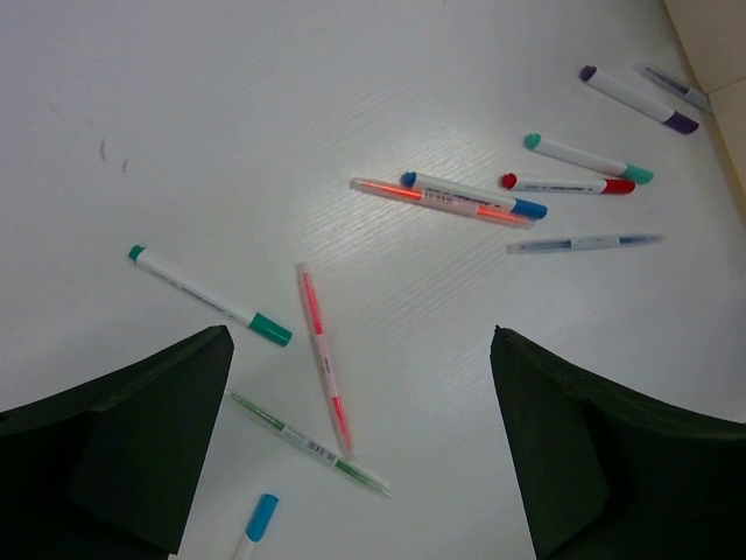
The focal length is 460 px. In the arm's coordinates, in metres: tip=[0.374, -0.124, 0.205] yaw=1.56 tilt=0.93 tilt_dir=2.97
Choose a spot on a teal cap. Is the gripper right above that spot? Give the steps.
Teal cap: at (262, 326)
Where the gripper would land: (313, 318)
Error right in the image ≈ -0.036 m
Error up in the image ≈ -0.004 m
Image right, in the arm's axes = (cos(yaw), sin(yaw)) = (cos(1.56), sin(1.56)) = (0.011, 1.000)
Image up, in the arm's axes = (-sin(yaw), cos(yaw)) = (-1.000, 0.011)
Move = error right × image right + error up × image up = -0.036 × (0.011, 1.000) + (-0.004) × (-1.000, 0.011) = (0.004, -0.036) m
New position = tip + move = (0.374, -0.124) + (0.004, -0.036) = (0.378, -0.160) m
Distance to move = √(0.004² + (-0.036)²) = 0.036 m
Lined up (within 0.02 m)? 0.036 ≥ 0.02, so no
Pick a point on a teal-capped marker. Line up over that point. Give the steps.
Teal-capped marker: at (143, 257)
Where the gripper would land: (313, 318)
Error right in the image ≈ -0.114 m
Error up in the image ≈ 0.044 m
Image right, in the arm's axes = (cos(yaw), sin(yaw)) = (cos(1.56), sin(1.56)) = (0.011, 1.000)
Image up, in the arm's axes = (-sin(yaw), cos(yaw)) = (-1.000, 0.011)
Move = error right × image right + error up × image up = -0.114 × (0.011, 1.000) + 0.044 × (-1.000, 0.011) = (-0.045, -0.114) m
New position = tip + move = (0.374, -0.124) + (-0.045, -0.114) = (0.329, -0.238) m
Distance to move = √((-0.045)² + (-0.114)²) = 0.123 m
Lined up already (within 0.02 m)? 0.123 ≥ 0.02, so no
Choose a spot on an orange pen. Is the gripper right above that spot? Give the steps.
Orange pen: at (322, 347)
Where the gripper would land: (313, 318)
Error right in the image ≈ 0.006 m
Error up in the image ≈ -0.021 m
Image right, in the arm's axes = (cos(yaw), sin(yaw)) = (cos(1.56), sin(1.56)) = (0.011, 1.000)
Image up, in the arm's axes = (-sin(yaw), cos(yaw)) = (-1.000, 0.011)
Move = error right × image right + error up × image up = 0.006 × (0.011, 1.000) + (-0.021) × (-1.000, 0.011) = (0.021, 0.006) m
New position = tip + move = (0.374, -0.124) + (0.021, 0.006) = (0.395, -0.118) m
Distance to move = √(0.021² + 0.006²) = 0.022 m
Lined up (within 0.02 m)? 0.022 ≥ 0.02, so no
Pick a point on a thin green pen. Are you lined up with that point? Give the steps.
Thin green pen: at (291, 434)
Where the gripper would land: (313, 318)
Error right in the image ≈ -0.016 m
Error up in the image ≈ -0.084 m
Image right, in the arm's axes = (cos(yaw), sin(yaw)) = (cos(1.56), sin(1.56)) = (0.011, 1.000)
Image up, in the arm's axes = (-sin(yaw), cos(yaw)) = (-1.000, 0.011)
Move = error right × image right + error up × image up = -0.016 × (0.011, 1.000) + (-0.084) × (-1.000, 0.011) = (0.084, -0.017) m
New position = tip + move = (0.374, -0.124) + (0.084, -0.017) = (0.458, -0.141) m
Distance to move = √(0.084² + (-0.017)²) = 0.086 m
Lined up (within 0.02 m)? 0.086 ≥ 0.02, so no
